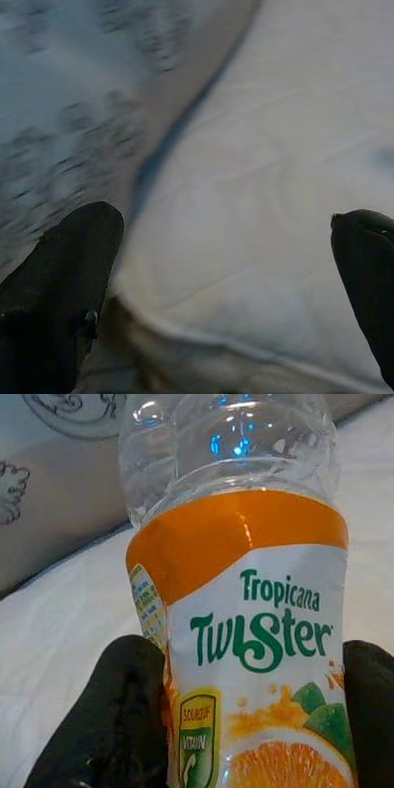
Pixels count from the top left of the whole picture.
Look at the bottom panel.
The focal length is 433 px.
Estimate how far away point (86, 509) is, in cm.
39.1
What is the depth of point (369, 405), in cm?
50.2
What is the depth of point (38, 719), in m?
0.290
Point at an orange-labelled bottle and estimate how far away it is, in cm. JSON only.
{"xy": [259, 687], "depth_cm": 7.0}
